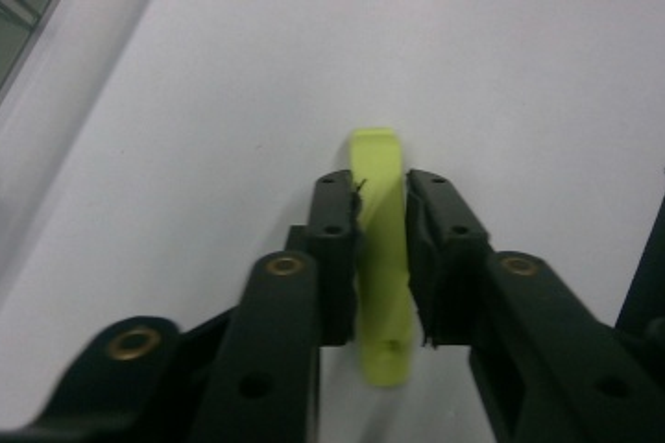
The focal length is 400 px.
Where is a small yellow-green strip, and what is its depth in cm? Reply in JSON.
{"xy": [381, 268], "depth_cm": 9.2}
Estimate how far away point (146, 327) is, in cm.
5.6
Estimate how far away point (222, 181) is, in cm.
10.9
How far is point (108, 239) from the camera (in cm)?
10.6
